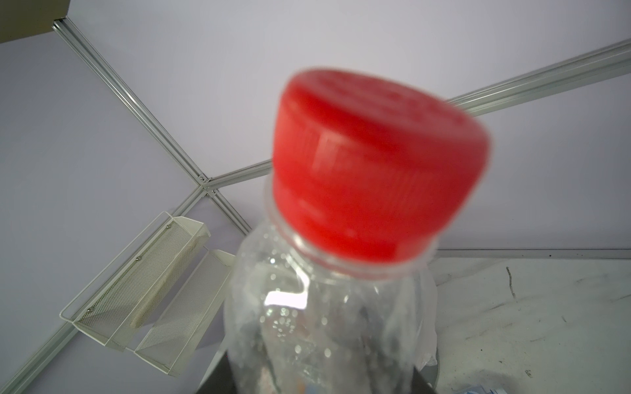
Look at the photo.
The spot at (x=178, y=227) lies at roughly 0.734 m from the camera.
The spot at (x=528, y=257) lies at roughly 0.516 m from the camera.
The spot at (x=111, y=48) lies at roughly 0.597 m from the camera.
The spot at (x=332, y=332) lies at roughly 0.071 m from the camera.
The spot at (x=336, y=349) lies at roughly 0.066 m from the camera.
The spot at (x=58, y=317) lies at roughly 0.526 m from the camera.
